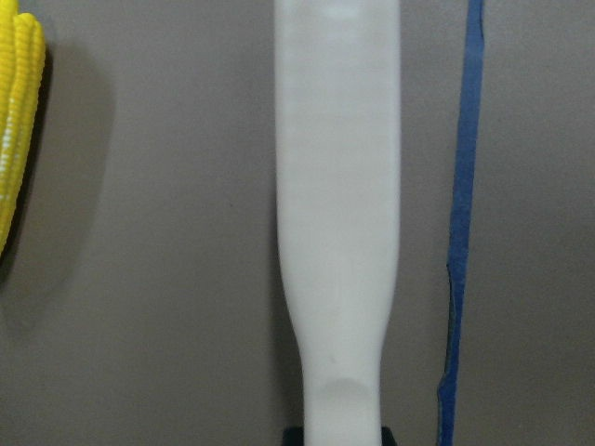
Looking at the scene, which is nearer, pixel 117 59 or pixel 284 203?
pixel 284 203

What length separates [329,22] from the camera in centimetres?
12.7

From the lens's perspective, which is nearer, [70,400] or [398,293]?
[398,293]

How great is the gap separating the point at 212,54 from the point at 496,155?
17.1 cm

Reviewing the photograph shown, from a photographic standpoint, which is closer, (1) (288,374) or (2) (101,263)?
(1) (288,374)

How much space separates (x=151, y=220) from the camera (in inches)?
10.15

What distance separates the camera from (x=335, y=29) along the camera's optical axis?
12.7cm

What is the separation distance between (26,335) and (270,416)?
162mm

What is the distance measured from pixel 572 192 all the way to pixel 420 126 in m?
0.082

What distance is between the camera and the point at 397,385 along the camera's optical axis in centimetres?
22.6

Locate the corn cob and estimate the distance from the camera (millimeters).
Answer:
(19, 111), 254 millimeters

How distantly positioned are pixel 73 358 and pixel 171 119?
0.157 meters

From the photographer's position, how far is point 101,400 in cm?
25.7

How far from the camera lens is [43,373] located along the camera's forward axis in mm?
265

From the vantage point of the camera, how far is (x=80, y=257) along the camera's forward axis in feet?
0.870

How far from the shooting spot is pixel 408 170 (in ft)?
0.760

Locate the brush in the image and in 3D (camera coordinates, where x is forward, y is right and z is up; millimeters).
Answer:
(340,186), at (128, 13, 11)

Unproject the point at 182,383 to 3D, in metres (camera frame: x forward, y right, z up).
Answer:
(0.249, -0.067, -0.094)

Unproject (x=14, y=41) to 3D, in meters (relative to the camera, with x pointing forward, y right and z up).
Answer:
(0.250, -0.166, 0.106)
